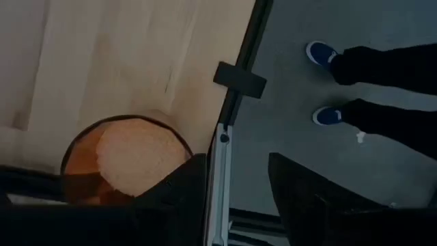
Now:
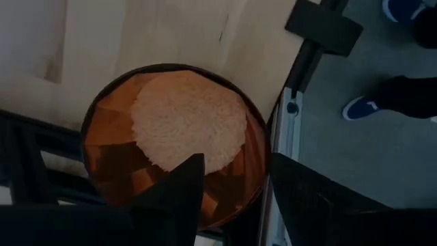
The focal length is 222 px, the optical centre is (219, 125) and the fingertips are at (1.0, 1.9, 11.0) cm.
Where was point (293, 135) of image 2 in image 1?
[226, 159]
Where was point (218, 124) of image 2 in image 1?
[163, 152]
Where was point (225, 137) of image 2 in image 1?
[170, 162]
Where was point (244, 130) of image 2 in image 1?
[183, 157]
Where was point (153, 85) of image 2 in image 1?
[113, 127]
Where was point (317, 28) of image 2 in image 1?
[235, 81]
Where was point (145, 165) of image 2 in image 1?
[107, 189]
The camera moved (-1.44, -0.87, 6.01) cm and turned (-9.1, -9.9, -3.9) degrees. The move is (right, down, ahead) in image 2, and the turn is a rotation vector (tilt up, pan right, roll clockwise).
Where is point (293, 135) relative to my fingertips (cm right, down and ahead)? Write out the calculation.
In image 1: (226, 159)
Lens distortion: small
Without the rotation = (226, 159) rotated by (9.1, 9.9, 3.9) degrees = (264, 125)
Parallax in x = 264 − 293 = -29 px
Pixels from centre = 264 − 219 = 45 px
Depth = (focal length × move right − pixels from centre × move ahead) ÷ parallax = (222 × (-1.44) − 45 × 6.01) ÷ (-29) = (-319.68 − 270.45) ÷ (-29) = -590.13 ÷ (-29) = 20.3 cm
Right of the camera = (x − centre x) × depth ÷ focal length = (293 − 219) × 20.3 ÷ 222 = 6.8 cm
Down from the camera = (y − centre y) × depth ÷ focal length = (135 − 125) × 20.3 ÷ 222 = 0.9 cm
From the fingertips = (right, down, depth) − fingertips = (6.8, 0.9, 20.3) − (1.0, 1.9, 11.0) = (5.8, -1.0, 9.3) cm
Between the fingers? no
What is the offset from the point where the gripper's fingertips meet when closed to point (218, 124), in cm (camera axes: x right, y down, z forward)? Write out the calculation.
In image 1: (163, 152)
Lens distortion: small
Without the rotation = (163, 152) rotated by (9.1, 9.9, 3.9) degrees = (202, 114)
Parallax in x = 202 − 218 = -16 px
Pixels from centre = 202 − 219 = -17 px
Depth = (focal length × move right − pixels from centre × move ahead) ÷ parallax = (222 × (-1.44) − (-17) × 6.01) ÷ (-16) = (-319.68 − (-102.17)) ÷ (-16) = -217.51 ÷ (-16) = 13.6 cm
Right of the camera = (x − centre x) × depth ÷ focal length = (218 − 219) × 13.6 ÷ 222 = -0.1 cm
Down from the camera = (y − centre y) × depth ÷ focal length = (124 − 125) × 13.6 ÷ 222 = -0.1 cm
From the fingertips = (right, down, depth) − fingertips = (-0.1, -0.1, 13.6) − (1.0, 1.9, 11.0) = (-1.1, -2.0, 2.6) cm
Between the fingers? no
